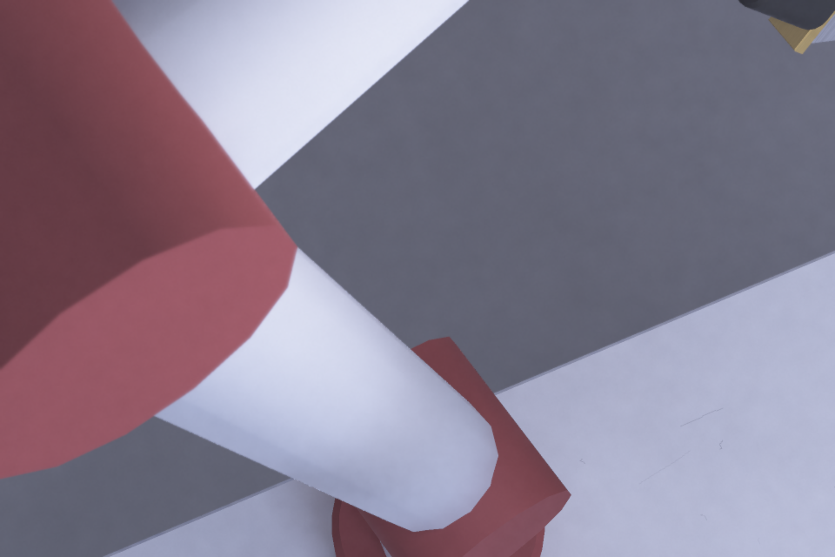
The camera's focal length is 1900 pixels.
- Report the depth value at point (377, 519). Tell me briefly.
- It's roughly 84.9 centimetres from the lens.
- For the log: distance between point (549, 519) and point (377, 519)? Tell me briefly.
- Somewhere around 8.6 centimetres.
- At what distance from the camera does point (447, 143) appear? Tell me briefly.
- It's roughly 195.9 centimetres from the lens.
